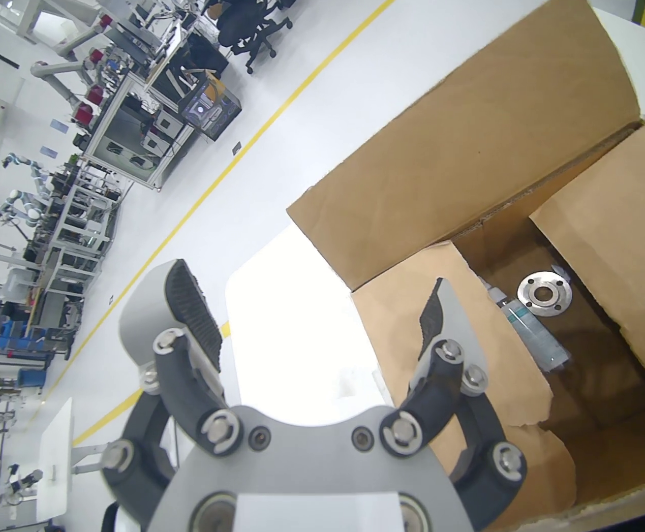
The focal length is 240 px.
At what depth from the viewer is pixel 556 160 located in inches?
8.20

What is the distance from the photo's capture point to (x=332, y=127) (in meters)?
1.565

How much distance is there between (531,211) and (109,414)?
3374 millimetres

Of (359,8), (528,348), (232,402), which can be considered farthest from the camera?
(359,8)

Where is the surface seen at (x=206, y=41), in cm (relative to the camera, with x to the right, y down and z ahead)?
(-146.0, -282.6, 282.4)

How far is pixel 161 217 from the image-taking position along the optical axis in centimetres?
272.2

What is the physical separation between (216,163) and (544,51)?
2.602 m

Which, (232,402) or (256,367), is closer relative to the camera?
(256,367)

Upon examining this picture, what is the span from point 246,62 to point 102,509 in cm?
470.9

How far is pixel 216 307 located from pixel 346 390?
4.897 ft

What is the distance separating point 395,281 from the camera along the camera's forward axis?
0.859 ft

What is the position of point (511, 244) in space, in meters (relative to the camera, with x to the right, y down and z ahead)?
(0.243, -0.027, 0.312)

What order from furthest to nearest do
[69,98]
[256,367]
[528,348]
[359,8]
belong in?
[69,98]
[359,8]
[256,367]
[528,348]

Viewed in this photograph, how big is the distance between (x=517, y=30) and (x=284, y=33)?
3178 millimetres

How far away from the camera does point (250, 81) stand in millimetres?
2451

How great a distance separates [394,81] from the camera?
139.1 centimetres

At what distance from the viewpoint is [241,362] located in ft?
1.907

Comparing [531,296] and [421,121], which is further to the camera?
[531,296]

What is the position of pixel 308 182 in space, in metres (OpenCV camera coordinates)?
(-0.090, -0.529, 1.533)

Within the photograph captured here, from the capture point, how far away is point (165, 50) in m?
2.165

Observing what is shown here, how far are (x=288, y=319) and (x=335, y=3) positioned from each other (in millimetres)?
2896

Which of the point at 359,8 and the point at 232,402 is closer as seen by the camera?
the point at 232,402

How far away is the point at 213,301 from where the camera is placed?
172.4 cm
